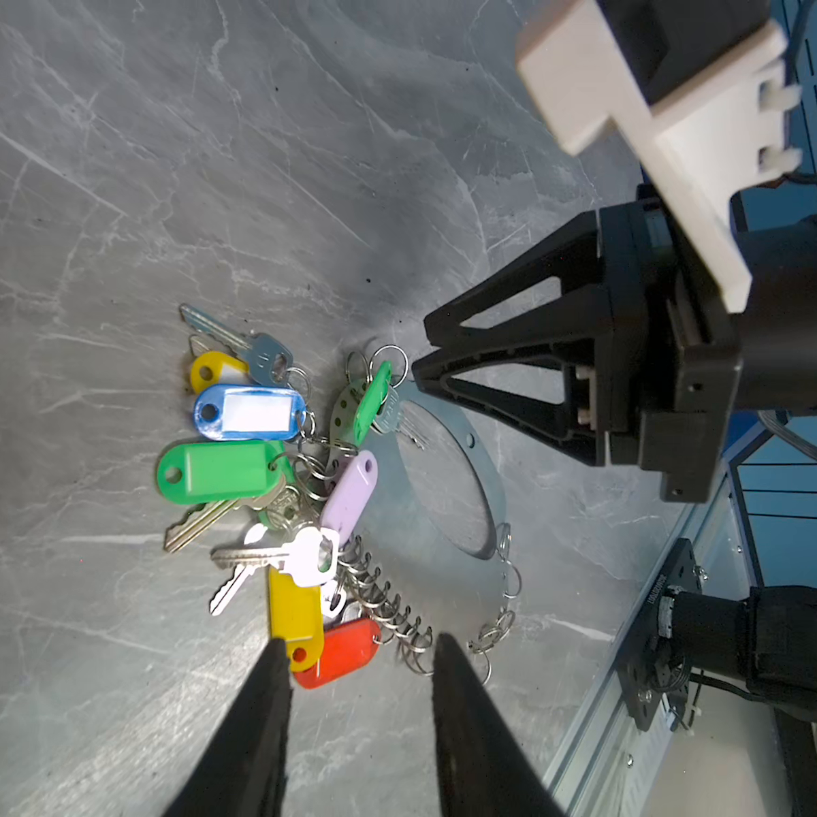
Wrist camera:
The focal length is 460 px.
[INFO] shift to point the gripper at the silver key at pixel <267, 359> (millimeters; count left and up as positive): (+41, +9)
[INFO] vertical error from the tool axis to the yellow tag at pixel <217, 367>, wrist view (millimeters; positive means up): +14
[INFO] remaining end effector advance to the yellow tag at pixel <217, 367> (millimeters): 115
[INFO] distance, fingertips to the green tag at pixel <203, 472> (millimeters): 108
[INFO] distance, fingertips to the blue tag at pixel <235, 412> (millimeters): 115
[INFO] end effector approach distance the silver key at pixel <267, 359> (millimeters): 134
